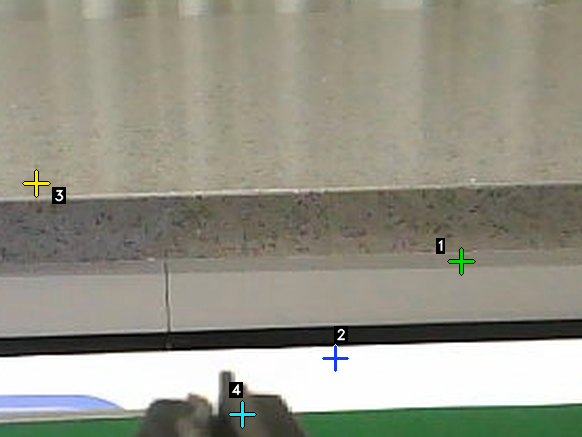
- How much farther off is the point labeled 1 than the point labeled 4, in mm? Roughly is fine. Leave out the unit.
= 474
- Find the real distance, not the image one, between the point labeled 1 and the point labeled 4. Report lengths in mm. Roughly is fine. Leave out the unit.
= 484
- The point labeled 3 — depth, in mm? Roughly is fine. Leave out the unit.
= 572
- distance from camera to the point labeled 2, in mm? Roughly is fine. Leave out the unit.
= 580
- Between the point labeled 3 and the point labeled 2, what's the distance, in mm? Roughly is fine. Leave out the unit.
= 195
